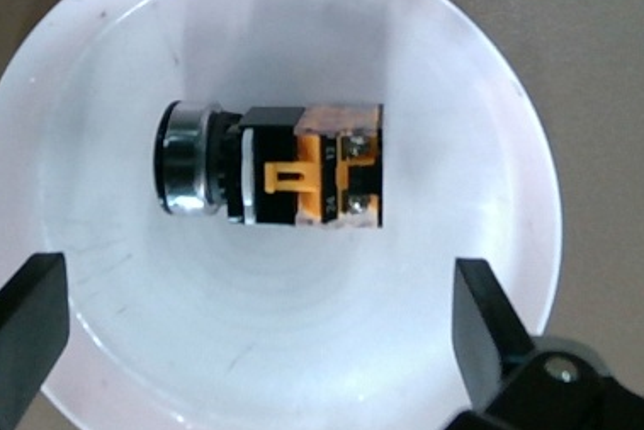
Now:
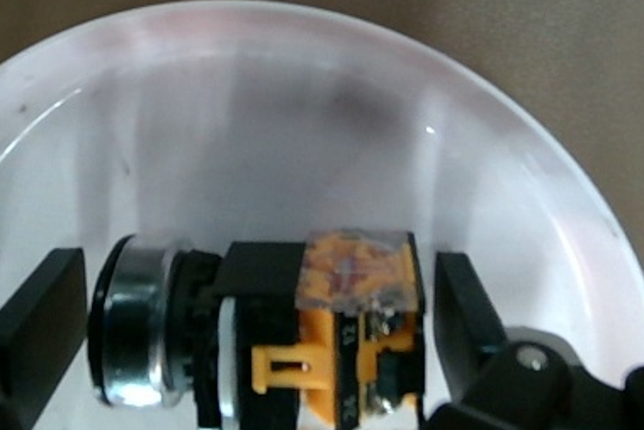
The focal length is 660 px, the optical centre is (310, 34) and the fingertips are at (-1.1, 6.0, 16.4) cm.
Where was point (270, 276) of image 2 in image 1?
[277, 119]
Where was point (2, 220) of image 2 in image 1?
[86, 97]
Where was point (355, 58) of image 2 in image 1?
out of view
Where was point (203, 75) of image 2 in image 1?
out of view
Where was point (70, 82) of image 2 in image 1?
out of view
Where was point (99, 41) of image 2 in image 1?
out of view
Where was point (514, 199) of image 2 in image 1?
[455, 78]
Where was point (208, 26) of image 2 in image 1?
out of view
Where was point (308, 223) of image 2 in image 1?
[307, 97]
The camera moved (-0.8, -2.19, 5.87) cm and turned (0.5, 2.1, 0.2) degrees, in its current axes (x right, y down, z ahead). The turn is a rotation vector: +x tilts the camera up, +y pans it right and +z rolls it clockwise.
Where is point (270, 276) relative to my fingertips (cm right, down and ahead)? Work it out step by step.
In image 1: (277, 119)
Lens distortion: small
Corrected for the turn = (277, 119) rotated by (-0.5, -2.1, -0.2) degrees = (253, 125)
Disparity in y = 125 − 276 = -151 px
Pixels from centre = 125 − 34 = 91 px
Depth = (focal length × move down − pixels from centre × move ahead) ÷ disparity = (660 × (-2.19) − 91 × 5.87) ÷ (-151) = (-1445.4 − 534.17) ÷ (-151) = -1979.57 ÷ (-151) = 13.1 cm
Right of the camera = (x − centre x) × depth ÷ focal length = (270 − 310) × 13.1 ÷ 660 = -0.8 cm
Down from the camera = (y − centre y) × depth ÷ focal length = (276 − 34) × 13.1 ÷ 660 = 4.8 cm
Offset = (right, down, depth) − fingertips = (-0.8, 4.8, 13.1) − (-1.1, 6.0, 16.4) = (0.3, -1.2, -3.3) cm
Between the fingers? maybe
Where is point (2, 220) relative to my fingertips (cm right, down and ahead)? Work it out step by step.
In image 1: (86, 97)
Lens distortion: small
Corrected for the turn = (86, 97) rotated by (-0.5, -2.1, -0.2) degrees = (59, 105)
Disparity in y = 105 − 220 = -115 px
Pixels from centre = 105 − 34 = 71 px
Depth = (focal length × move down − pixels from centre × move ahead) ÷ disparity = (660 × (-2.19) − 71 × 5.87) ÷ (-115) = (-1445.4 − 416.77) ÷ (-115) = -1862.17 ÷ (-115) = 16.2 cm
Right of the camera = (x − centre x) × depth ÷ focal length = (2 − 310) × 16.2 ÷ 660 = -7.6 cm
Down from the camera = (y − centre y) × depth ÷ focal length = (220 − 34) × 16.2 ÷ 660 = 4.6 cm
Offset = (right, down, depth) − fingertips = (-7.6, 4.6, 16.2) − (-1.1, 6.0, 16.4) = (-6.5, -1.4, -0.2) cm
Between the fingers? no
